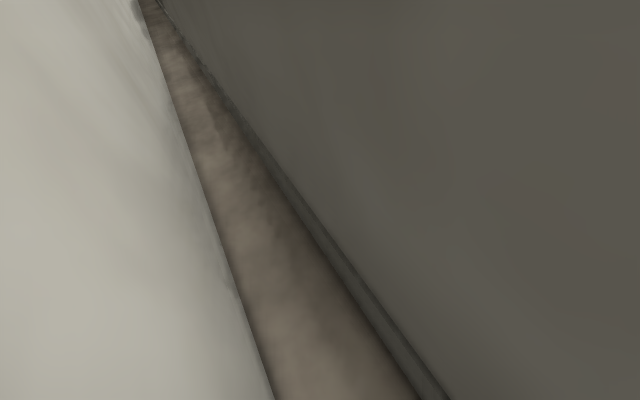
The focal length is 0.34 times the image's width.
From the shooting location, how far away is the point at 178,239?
0.362 m

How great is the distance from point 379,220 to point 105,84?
490 millimetres

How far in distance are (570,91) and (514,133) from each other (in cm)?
2.2

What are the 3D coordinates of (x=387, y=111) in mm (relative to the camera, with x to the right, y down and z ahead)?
(47, -61, 164)

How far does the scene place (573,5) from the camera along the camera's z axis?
71 mm

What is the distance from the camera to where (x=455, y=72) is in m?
0.111

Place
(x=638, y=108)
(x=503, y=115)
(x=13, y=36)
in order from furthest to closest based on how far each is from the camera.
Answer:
(x=13, y=36), (x=503, y=115), (x=638, y=108)

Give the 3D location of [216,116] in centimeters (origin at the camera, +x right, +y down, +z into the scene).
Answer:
(-47.5, -38.3, 109.0)

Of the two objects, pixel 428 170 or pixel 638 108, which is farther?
pixel 428 170

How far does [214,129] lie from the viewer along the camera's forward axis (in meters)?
1.021

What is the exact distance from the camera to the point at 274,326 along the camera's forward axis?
50.0 centimetres

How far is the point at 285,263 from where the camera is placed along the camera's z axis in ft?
1.931

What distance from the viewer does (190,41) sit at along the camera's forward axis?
136.1 cm

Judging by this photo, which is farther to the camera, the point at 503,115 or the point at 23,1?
the point at 23,1

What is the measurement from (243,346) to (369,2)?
0.477m

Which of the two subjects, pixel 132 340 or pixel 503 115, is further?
pixel 132 340

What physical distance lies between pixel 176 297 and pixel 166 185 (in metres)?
0.249

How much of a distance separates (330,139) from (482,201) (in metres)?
0.174

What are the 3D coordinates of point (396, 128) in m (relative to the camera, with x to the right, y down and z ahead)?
(0.053, -0.049, 0.164)

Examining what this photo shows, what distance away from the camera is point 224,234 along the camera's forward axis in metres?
0.664

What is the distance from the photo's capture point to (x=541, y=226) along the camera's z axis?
10.8cm

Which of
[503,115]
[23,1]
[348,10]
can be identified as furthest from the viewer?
[23,1]

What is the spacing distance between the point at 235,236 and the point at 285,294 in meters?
0.225
